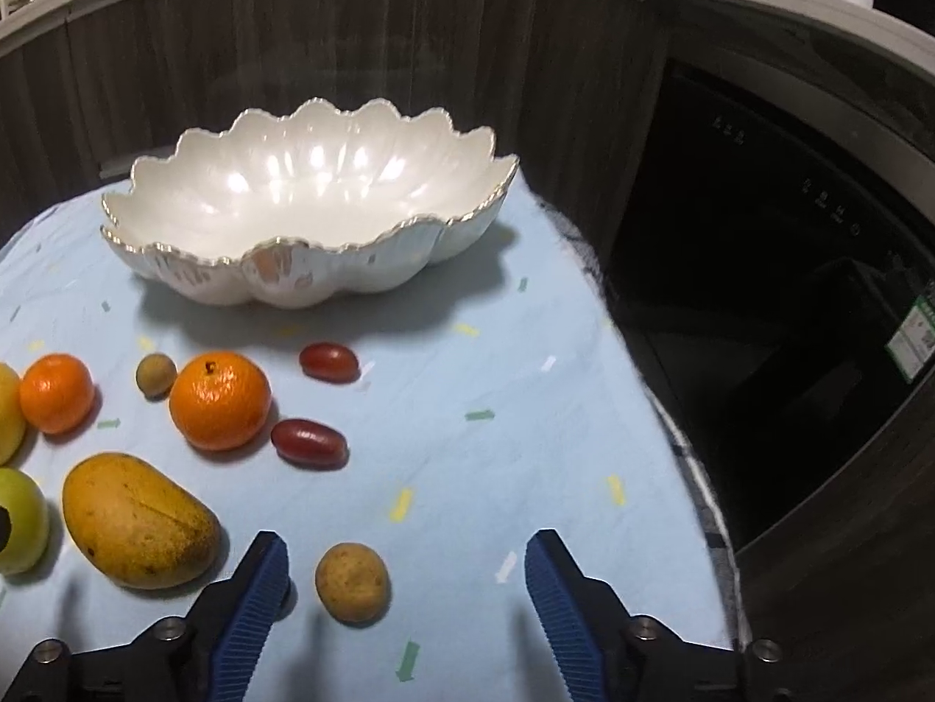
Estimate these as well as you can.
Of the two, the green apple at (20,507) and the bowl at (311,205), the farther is the bowl.
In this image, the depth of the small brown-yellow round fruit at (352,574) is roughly 145 mm.
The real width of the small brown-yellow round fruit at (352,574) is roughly 25 mm.
